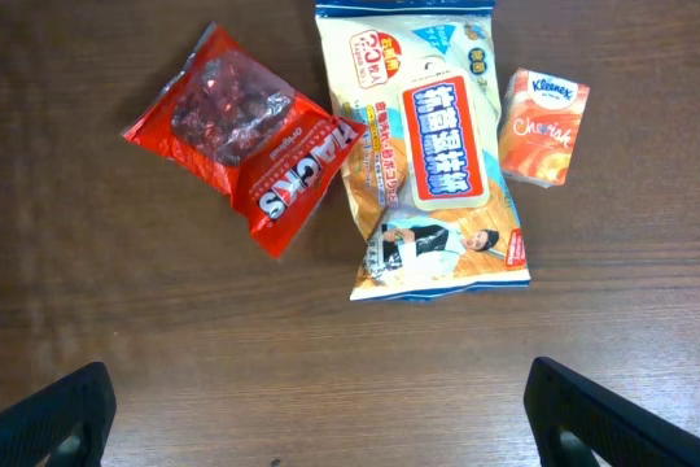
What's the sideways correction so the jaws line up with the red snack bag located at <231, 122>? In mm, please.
Left: 64 millimeters.
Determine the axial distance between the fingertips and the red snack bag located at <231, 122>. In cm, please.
23.3 centimeters.
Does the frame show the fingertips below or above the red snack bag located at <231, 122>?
Below.
